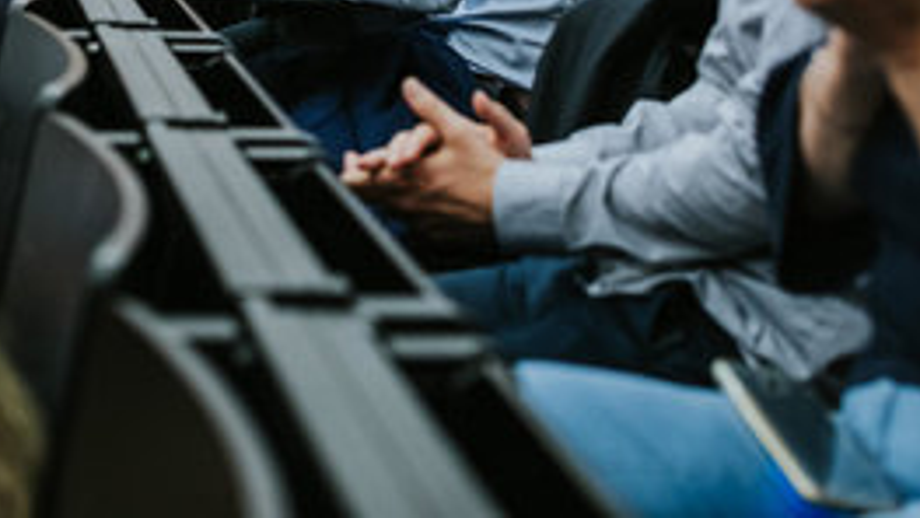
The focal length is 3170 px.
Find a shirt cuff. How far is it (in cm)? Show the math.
Location: (533, 204)
Edge pixels: (522, 250), (543, 162)
Apparent size = sqrt((543 - 522)^2 + (250 - 162)^2) = 90 px
Actual size ≈ 7.9 cm
Distance from the camera = focal length * actual size / apparent size = 3170 * 7.9 / 90 = 278.3 cm
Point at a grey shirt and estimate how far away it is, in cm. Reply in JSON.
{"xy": [711, 124], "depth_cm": 281.1}
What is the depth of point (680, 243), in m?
2.73
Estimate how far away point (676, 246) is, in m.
2.73
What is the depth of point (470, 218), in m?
2.85
